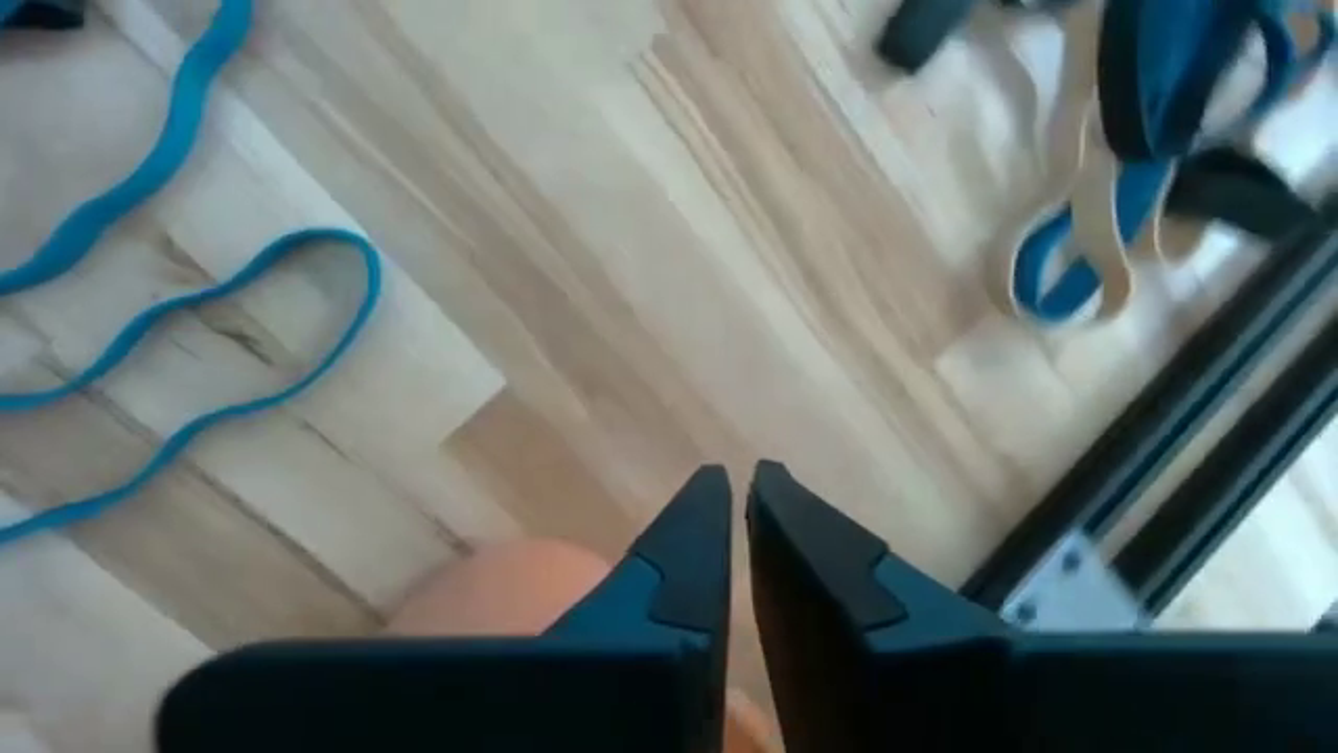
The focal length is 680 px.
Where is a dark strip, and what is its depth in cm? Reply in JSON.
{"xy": [1192, 523], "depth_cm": 31.7}
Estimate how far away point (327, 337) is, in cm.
22.3
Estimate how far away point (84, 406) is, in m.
0.206
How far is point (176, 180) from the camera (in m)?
0.207
